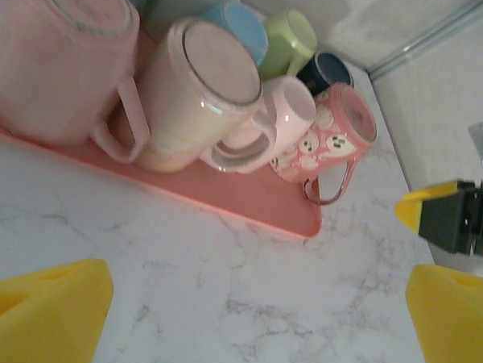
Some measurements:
Which of left or right would make the claim 'the handle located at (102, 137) isn't on the gripper's ___' the truth, judging by the camera view? Right
If you stood facing the lens, would the handle be on your right compared to the cream mug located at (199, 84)? Yes
Seen from the wrist camera, if the gripper carried a box over to the cream mug, which way would the gripper move, right or left? Left
